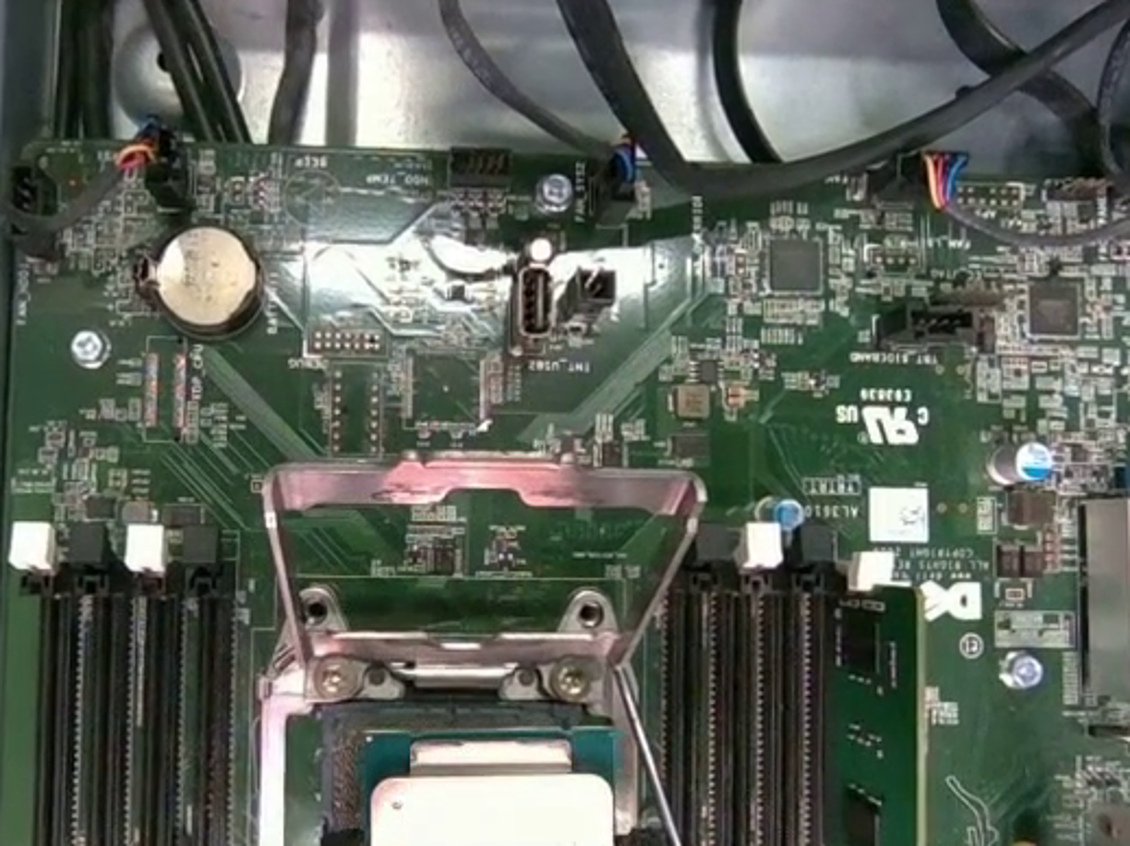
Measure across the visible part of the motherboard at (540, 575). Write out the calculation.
Physical span ≈ 22.0 cm
Endpoints: (12, 567), (1129, 586)
Span in the image = √((1129 - 12)² + (586 - 567)²) = 1117 px
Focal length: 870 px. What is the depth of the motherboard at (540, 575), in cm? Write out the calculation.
Depth = focal length · physical span / span in the image = 870 · 22.0 / 1117 = 17.1 cm
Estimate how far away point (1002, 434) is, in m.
0.186
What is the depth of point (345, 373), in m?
0.178
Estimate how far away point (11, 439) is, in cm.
17.4
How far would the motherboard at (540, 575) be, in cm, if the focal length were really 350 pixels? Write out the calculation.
Depth = focal length · physical span / span in the image = 350 · 22.0 / 1117 = 6.9 cm
